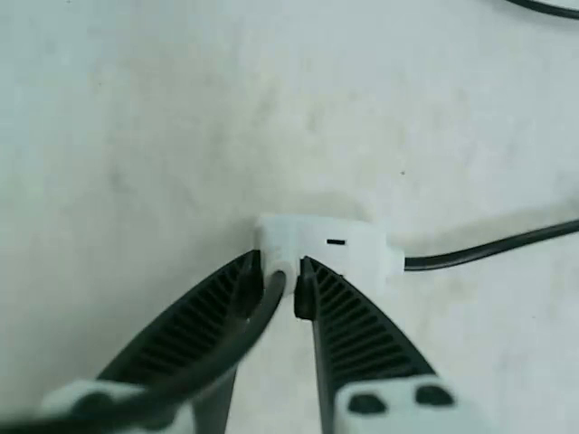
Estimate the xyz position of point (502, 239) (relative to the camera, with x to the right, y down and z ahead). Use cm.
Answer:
(8.1, 0.9, 16.3)

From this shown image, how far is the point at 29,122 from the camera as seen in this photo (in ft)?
0.57

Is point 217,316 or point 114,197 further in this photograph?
point 114,197

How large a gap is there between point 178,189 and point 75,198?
43 millimetres

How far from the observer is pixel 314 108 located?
0.557 ft

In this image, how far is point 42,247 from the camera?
16.8cm

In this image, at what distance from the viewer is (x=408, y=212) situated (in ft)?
0.54

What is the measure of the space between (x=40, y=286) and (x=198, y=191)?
0.07 m

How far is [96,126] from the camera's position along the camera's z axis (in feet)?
0.56

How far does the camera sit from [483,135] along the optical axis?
0.17 meters

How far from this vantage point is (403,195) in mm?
166

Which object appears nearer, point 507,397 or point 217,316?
point 217,316

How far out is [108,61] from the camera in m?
0.17

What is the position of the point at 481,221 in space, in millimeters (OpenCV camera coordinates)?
(74, 2, 164)

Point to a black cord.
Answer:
(227, 347)

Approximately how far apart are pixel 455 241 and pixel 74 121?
0.17 metres

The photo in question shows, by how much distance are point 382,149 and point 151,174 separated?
9.6cm
